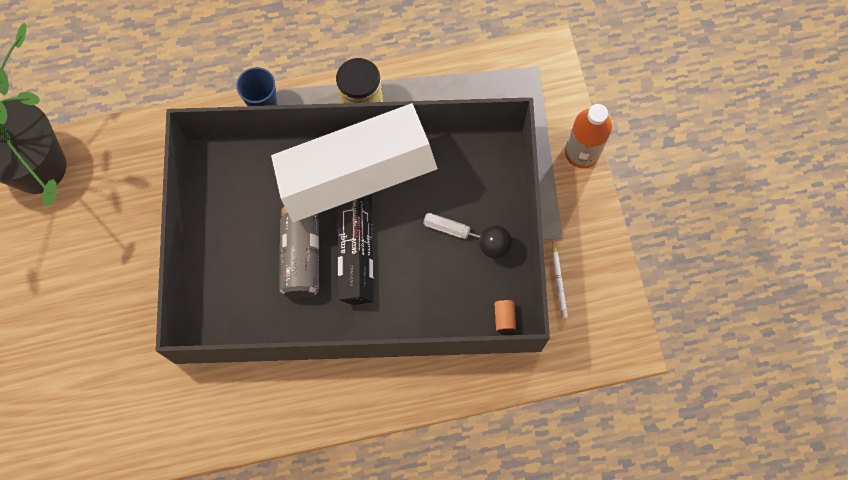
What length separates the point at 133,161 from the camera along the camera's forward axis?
1.722 m

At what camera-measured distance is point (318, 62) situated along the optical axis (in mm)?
2804

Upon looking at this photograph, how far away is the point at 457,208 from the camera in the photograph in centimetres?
168.9

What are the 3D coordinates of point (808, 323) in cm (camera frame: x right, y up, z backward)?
(100.5, -21.8, -258.5)

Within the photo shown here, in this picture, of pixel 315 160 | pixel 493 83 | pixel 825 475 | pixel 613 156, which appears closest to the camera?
pixel 315 160

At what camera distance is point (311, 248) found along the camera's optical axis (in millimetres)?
1613

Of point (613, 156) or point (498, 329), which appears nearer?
point (498, 329)

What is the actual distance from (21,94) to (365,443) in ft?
4.463

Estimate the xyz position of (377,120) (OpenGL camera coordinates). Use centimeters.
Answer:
(-7.6, 19.4, -160.9)

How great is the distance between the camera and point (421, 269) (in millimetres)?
1659

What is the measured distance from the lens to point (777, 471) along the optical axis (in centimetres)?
247.8

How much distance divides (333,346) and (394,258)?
8.63 inches

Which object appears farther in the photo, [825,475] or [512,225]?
[825,475]

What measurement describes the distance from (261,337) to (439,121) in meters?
0.470

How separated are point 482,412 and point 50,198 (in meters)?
0.746

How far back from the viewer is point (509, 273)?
5.433ft

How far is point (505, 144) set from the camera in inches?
67.79
